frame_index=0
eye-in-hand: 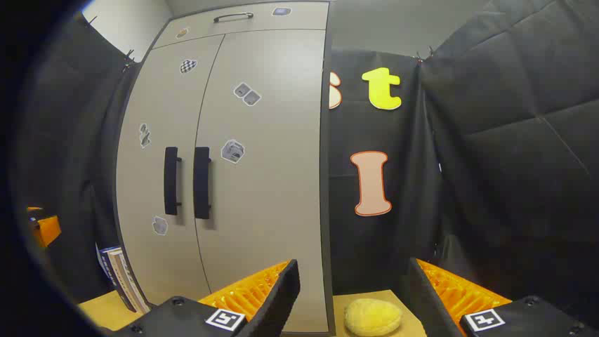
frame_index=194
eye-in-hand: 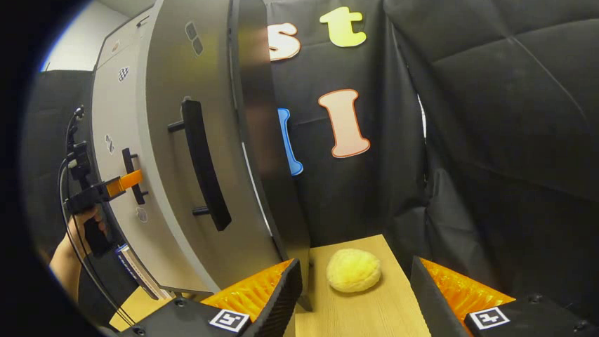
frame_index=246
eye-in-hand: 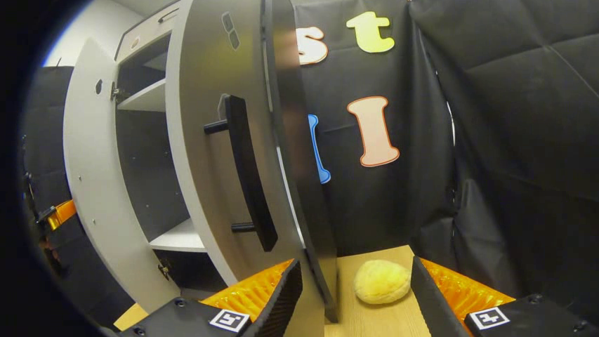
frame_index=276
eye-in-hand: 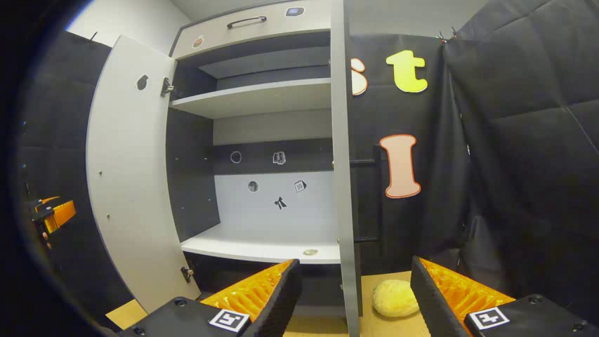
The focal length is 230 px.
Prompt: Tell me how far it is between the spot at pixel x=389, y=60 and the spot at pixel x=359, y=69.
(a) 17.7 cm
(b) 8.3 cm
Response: (a) 17.7 cm

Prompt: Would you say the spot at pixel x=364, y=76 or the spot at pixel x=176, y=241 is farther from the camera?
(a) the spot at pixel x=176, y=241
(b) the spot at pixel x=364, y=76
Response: (b) the spot at pixel x=364, y=76

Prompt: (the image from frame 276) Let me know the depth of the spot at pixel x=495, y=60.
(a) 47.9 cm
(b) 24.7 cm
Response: (a) 47.9 cm

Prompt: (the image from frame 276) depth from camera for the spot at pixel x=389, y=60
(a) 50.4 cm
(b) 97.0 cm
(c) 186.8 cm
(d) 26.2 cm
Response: (b) 97.0 cm

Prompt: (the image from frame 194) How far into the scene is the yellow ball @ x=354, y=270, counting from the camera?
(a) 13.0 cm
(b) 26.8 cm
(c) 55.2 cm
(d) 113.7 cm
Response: (c) 55.2 cm

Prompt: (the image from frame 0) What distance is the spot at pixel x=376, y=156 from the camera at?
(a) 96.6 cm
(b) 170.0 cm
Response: (a) 96.6 cm

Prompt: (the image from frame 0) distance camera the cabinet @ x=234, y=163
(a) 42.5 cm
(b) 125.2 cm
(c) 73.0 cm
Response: (a) 42.5 cm

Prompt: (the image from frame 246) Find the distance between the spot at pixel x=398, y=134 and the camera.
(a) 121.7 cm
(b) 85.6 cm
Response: (b) 85.6 cm

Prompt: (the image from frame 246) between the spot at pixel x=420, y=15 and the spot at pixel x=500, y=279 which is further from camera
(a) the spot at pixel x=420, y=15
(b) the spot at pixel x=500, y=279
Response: (a) the spot at pixel x=420, y=15

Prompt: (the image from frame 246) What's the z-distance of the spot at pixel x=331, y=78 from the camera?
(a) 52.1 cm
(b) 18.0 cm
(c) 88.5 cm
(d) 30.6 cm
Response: (c) 88.5 cm

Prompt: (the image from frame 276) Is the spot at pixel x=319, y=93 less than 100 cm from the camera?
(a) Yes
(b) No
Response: (a) Yes

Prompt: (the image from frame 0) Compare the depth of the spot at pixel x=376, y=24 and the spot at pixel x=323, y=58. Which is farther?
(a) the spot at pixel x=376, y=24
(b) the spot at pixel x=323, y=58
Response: (a) the spot at pixel x=376, y=24

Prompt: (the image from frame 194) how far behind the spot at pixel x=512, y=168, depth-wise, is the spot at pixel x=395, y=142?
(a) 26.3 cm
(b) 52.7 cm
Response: (b) 52.7 cm

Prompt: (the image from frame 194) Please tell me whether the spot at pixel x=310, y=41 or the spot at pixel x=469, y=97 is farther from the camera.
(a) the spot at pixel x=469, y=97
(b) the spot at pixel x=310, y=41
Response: (b) the spot at pixel x=310, y=41

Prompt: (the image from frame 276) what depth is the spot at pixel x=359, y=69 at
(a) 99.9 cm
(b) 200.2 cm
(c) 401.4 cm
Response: (a) 99.9 cm

